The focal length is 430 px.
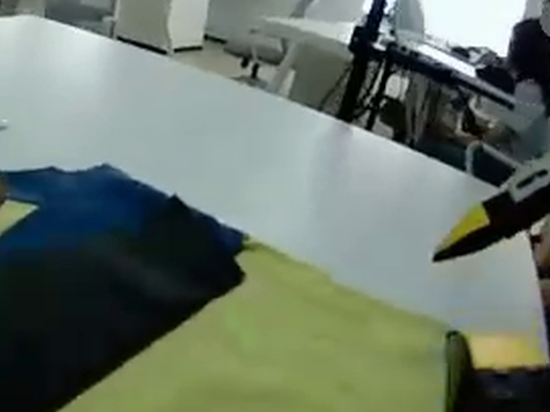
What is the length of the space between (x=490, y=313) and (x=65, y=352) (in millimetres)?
330

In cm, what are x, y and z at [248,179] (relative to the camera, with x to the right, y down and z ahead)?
(-2.7, -2.7, 43.5)

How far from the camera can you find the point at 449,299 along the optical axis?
0.342 meters

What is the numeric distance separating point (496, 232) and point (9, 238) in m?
0.335

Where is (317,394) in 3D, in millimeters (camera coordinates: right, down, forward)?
(28, 107, 228)

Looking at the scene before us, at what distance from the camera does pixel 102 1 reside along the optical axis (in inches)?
90.47

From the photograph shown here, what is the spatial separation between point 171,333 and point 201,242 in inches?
3.40

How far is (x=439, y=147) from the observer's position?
1.777 metres

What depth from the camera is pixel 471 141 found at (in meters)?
1.679

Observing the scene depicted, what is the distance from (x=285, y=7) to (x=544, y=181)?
4.999 metres

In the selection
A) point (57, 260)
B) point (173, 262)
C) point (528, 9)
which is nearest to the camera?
point (57, 260)

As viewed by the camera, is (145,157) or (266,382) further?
(145,157)

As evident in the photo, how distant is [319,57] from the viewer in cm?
251.0

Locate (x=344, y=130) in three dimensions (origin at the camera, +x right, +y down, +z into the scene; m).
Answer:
(0.110, -0.115, 0.661)

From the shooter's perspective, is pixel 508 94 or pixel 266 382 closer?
pixel 266 382

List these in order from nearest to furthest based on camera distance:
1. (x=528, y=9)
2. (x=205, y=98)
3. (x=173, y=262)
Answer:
(x=173, y=262), (x=205, y=98), (x=528, y=9)

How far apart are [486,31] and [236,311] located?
471.3 centimetres

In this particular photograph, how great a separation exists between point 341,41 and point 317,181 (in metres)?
1.802

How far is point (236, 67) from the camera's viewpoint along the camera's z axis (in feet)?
13.427

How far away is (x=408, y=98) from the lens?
220.3cm

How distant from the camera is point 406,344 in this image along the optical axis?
0.925 feet

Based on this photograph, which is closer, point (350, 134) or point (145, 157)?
point (145, 157)

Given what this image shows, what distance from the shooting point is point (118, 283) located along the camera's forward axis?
0.253 metres
